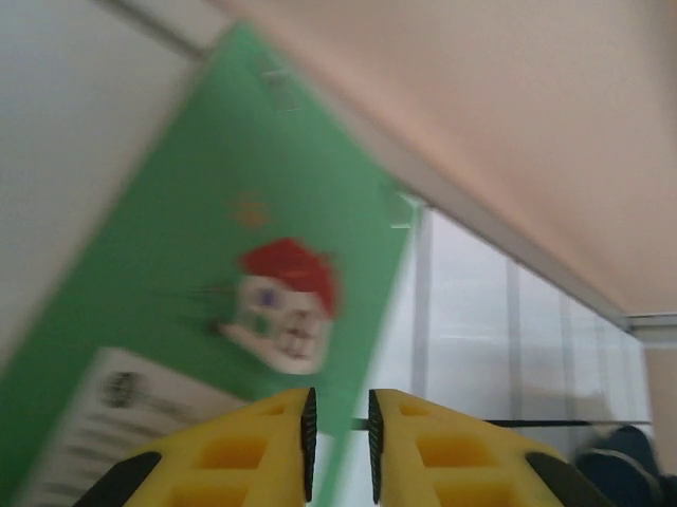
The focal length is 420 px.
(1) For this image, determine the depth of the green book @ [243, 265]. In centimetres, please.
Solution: 10.5 centimetres
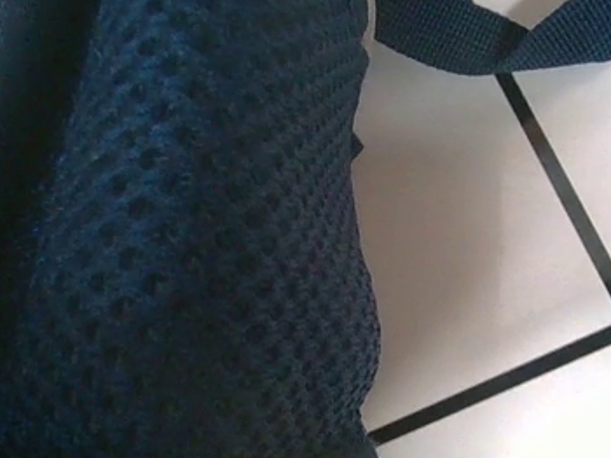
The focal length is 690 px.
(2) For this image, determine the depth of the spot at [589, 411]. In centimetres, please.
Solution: 14.5 centimetres
